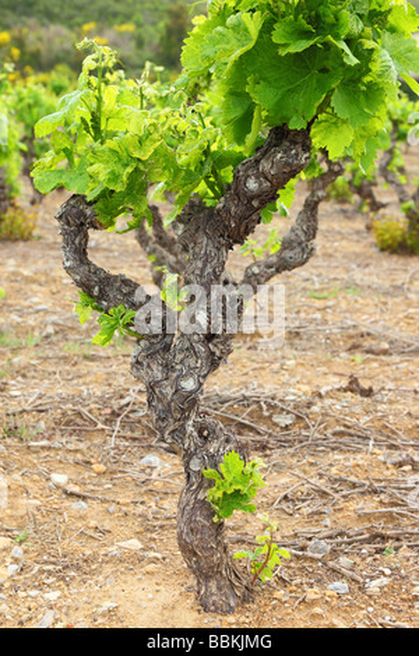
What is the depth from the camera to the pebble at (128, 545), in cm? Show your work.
Edges: (117, 545), (142, 545)
True span across the line of sight: about 11.1 cm
Apparent span = 142 - 117 = 25 px
Focal length: about 680 px
Depth = focal length * true span / apparent span = 680 * 11.1 / 25 = 301.9 cm
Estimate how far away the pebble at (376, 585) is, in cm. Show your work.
Edges: (366, 589), (390, 579)
True span across the line of sight: about 10.1 cm
Apparent span = sqrt((390 - 366)^2 + (589 - 579)^2) = 26 px
Depth = focal length * true span / apparent span = 680 * 10.1 / 26 = 264.2 cm
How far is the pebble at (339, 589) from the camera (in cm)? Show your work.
Edges: (327, 585), (349, 590)
True span across the line of sight: about 8.4 cm
Apparent span = sqrt((349 - 327)^2 + (590 - 585)^2) = 23 px
Depth = focal length * true span / apparent span = 680 * 8.4 / 23 = 248.3 cm
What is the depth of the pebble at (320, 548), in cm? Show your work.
Edges: (309, 543), (328, 552)
True span across the line of sight: about 8.9 cm
Apparent span = sqrt((328 - 309)^2 + (552 - 543)^2) = 21 px
Depth = focal length * true span / apparent span = 680 * 8.9 / 21 = 288.2 cm
